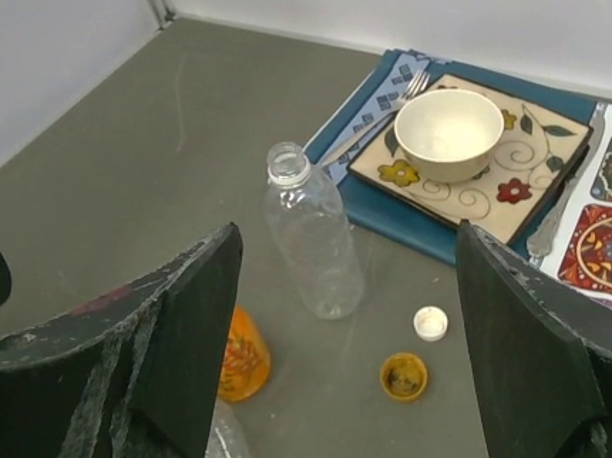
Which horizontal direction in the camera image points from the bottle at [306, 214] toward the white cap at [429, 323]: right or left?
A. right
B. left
A.
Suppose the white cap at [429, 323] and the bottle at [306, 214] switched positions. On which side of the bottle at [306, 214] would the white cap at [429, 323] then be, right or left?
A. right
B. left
B.
